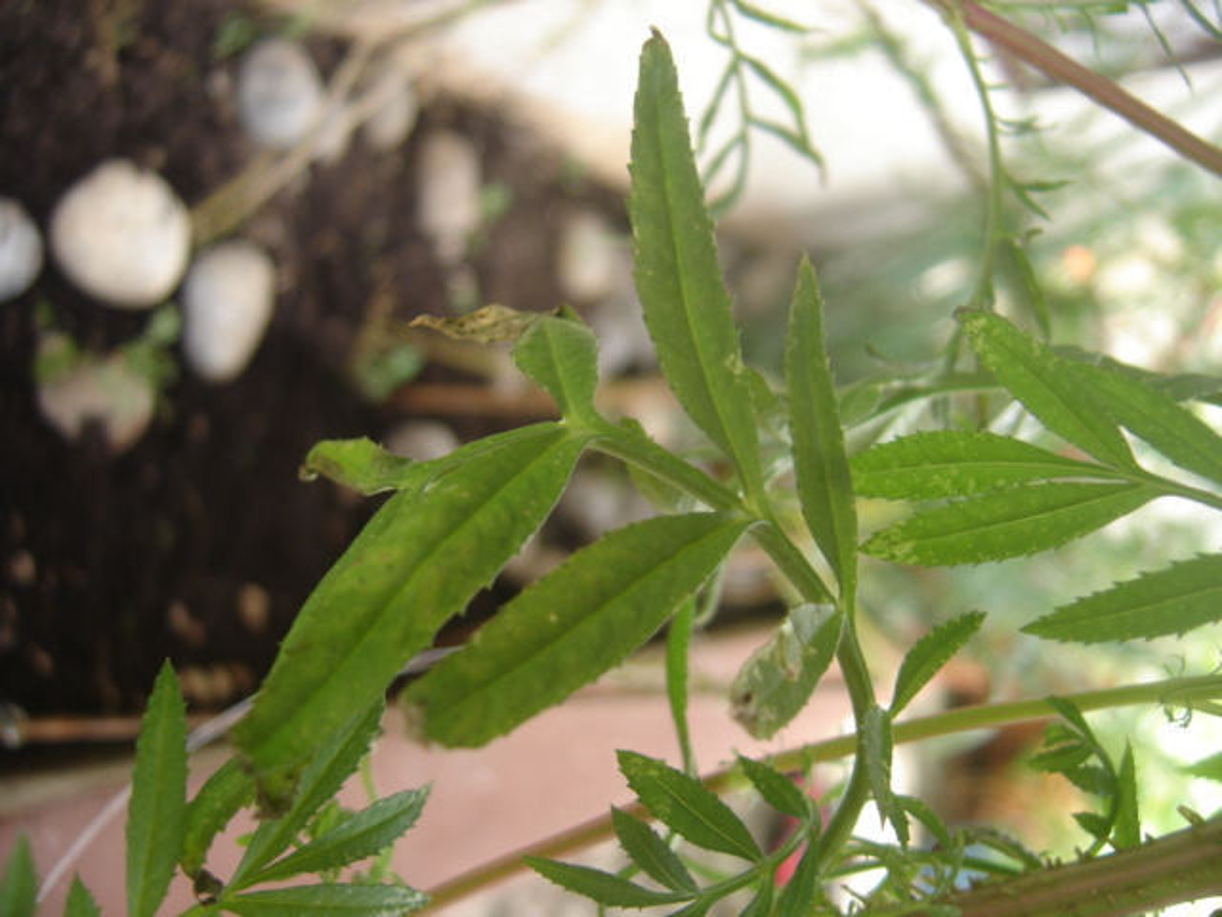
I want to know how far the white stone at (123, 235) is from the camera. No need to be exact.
Measured from the camera, the white stone at (123, 235) is 425mm away.
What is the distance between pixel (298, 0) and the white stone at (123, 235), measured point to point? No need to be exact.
The actual distance between pixel (298, 0) and the white stone at (123, 235) is close to 114mm.
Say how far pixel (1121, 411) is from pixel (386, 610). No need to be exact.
The actual distance between pixel (1121, 411) and pixel (386, 610) is close to 120mm.
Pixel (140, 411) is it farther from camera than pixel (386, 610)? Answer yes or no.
yes
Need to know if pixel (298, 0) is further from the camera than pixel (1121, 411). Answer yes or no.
yes
